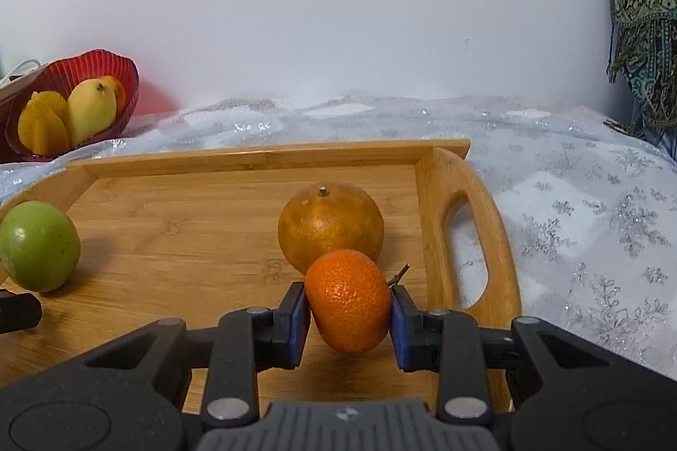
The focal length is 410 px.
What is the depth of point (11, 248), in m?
0.18
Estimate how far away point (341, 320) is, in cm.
12.2
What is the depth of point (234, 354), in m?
0.08
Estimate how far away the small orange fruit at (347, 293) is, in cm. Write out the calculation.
Physical size ≈ 3.5 cm
Edge pixels: (334, 250), (366, 351)
Size in the image = √((366 − 334)² + (351 − 250)²) = 106 px
Distance from the camera = focal length × physical size / size in the image = 410 × 3.5 / 106 = 13.5 cm
